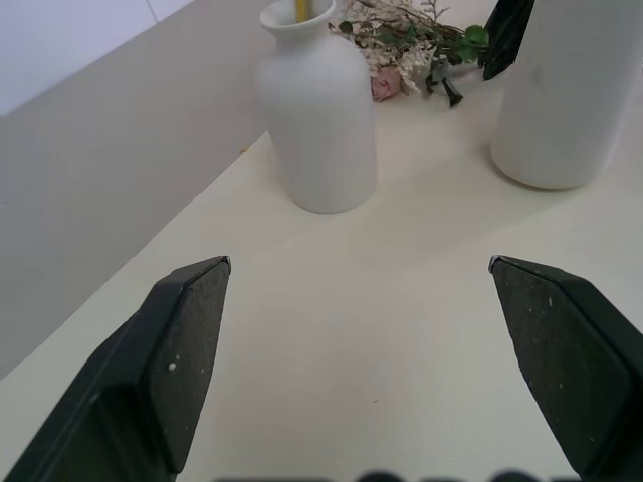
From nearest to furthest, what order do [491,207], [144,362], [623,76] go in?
[144,362] → [623,76] → [491,207]

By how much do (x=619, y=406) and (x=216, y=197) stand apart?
1.062 feet

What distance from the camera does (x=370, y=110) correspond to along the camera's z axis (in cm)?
26.7

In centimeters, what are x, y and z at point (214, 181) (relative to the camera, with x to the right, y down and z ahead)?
(-9.7, -5.6, 36.0)

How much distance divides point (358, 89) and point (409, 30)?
0.171 m

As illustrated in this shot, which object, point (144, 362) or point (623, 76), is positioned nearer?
point (144, 362)

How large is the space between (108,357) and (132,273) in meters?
0.270

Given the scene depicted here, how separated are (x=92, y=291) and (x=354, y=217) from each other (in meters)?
0.208

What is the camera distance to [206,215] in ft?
1.094

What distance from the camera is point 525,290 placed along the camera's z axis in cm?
8.7

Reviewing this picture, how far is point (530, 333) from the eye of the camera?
8.5 centimetres

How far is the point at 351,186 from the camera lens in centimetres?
29.3

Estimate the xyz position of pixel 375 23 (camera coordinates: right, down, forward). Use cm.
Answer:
(5.3, -21.5, 38.5)

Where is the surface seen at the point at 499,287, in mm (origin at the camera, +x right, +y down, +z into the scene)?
(46, 12, 101)

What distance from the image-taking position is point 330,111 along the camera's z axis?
0.241m

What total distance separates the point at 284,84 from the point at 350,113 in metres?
0.043

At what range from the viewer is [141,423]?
61 millimetres

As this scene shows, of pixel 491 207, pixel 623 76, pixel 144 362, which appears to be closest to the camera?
pixel 144 362

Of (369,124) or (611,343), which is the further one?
(369,124)

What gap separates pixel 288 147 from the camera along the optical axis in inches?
10.50

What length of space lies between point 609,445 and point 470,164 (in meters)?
0.281

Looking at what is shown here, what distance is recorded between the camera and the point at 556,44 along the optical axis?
220 mm
